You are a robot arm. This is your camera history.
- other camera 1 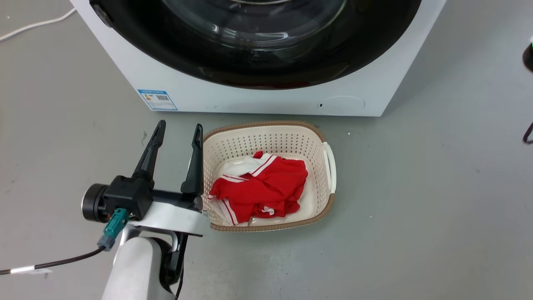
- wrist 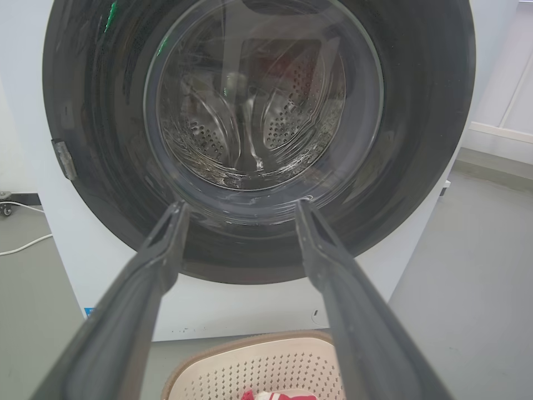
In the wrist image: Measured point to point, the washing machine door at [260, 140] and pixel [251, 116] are 1.6 inches apart.
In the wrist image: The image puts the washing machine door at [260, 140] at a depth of 16.5 inches.
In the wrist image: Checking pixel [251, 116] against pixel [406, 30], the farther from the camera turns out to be pixel [251, 116].
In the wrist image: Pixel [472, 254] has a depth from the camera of 36.8 inches.
